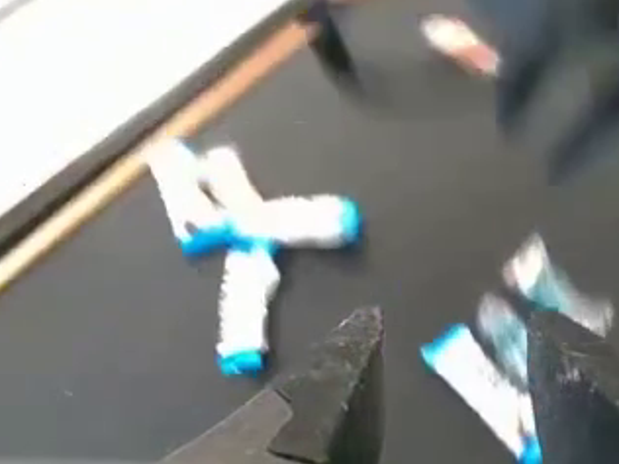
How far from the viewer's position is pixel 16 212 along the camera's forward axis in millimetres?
486

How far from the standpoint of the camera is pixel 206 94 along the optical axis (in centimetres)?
53.2

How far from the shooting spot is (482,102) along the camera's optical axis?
1.636ft

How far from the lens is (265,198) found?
18.90 inches

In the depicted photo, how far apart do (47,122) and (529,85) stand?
0.43m

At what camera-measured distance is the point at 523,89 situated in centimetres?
29.7

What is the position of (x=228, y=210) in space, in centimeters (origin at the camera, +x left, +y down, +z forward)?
(5.6, -1.6, 46.8)

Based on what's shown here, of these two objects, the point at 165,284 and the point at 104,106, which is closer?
the point at 165,284

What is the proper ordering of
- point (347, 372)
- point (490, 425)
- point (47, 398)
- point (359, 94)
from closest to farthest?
point (347, 372) < point (490, 425) < point (47, 398) < point (359, 94)

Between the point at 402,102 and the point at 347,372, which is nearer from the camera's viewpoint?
the point at 347,372

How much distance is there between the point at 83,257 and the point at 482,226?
285mm

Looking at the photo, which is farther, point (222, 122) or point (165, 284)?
point (222, 122)

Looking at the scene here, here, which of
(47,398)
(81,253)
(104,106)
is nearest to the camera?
(47,398)

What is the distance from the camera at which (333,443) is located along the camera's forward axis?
2.44 inches

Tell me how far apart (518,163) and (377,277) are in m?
0.14

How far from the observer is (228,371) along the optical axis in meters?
0.42

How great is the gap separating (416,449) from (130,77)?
412 mm

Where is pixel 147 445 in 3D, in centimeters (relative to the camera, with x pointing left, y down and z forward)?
(9.7, 13.1, 40.8)

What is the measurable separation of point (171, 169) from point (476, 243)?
0.23 metres

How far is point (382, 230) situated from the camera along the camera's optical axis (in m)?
0.46

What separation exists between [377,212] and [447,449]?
17.3 centimetres

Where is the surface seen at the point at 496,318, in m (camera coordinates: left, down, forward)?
(-0.125, 0.057, 0.409)

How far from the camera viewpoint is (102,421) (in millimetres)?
419
